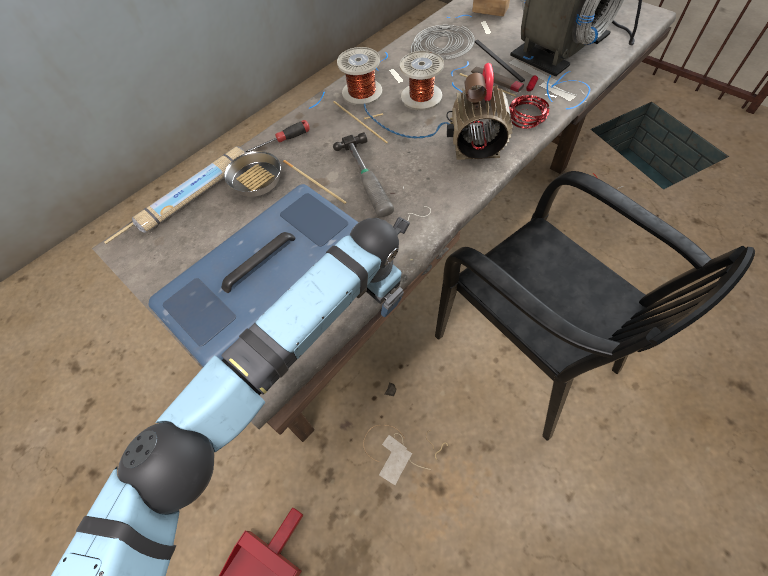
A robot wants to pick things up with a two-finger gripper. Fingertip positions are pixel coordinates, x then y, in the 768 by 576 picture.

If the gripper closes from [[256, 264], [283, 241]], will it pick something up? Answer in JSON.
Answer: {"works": false, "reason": "too_narrow"}

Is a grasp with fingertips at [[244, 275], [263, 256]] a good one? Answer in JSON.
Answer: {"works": false, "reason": "too_narrow"}

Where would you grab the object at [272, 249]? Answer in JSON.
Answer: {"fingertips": [[261, 241], [278, 265]]}

